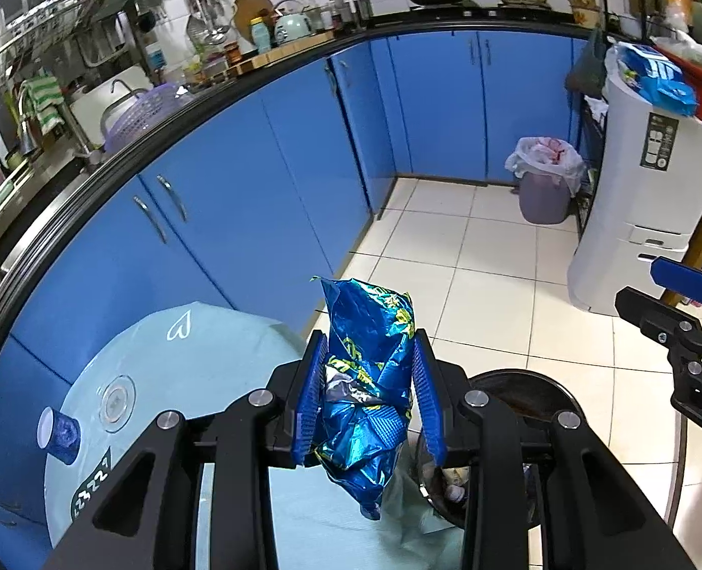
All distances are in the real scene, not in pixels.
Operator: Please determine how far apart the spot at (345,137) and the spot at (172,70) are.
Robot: Approx. 708 millimeters.
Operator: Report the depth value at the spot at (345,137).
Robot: Approx. 1027 millimeters.
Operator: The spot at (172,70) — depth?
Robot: Approx. 771 millimeters.
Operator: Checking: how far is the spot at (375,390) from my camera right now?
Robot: Approx. 99 millimeters.
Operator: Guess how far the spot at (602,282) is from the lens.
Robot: Approx. 703 millimeters.
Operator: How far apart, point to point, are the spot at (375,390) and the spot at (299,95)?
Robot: Approx. 892 millimeters.
